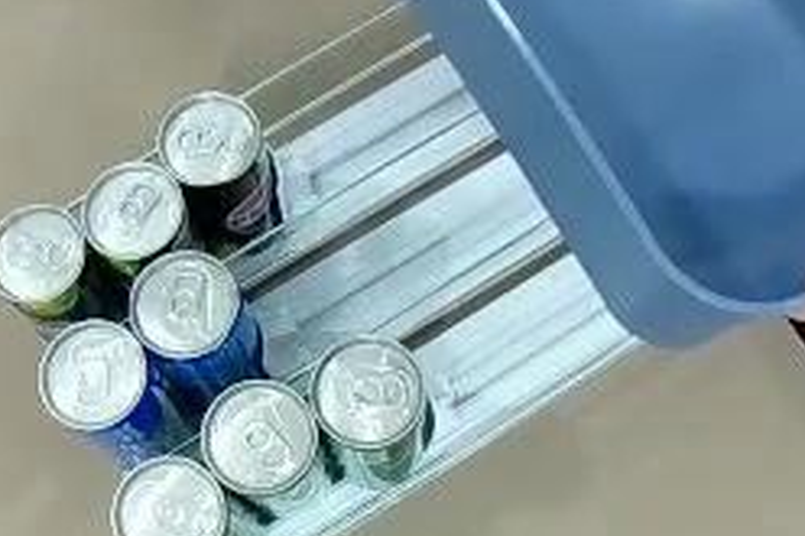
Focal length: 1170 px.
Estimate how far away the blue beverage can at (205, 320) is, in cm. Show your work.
Physical size ≈ 4.9 cm
Opposite edges: (151, 353), (243, 298)
Size in pixels = √((243 − 151)² + (353 − 298)²) = 107 px
Depth = focal length × physical size / size in pixels = 1170 × 4.9 / 107 = 53.6 cm
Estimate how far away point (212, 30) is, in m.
0.731
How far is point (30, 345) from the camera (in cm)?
67.8
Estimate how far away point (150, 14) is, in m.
0.736
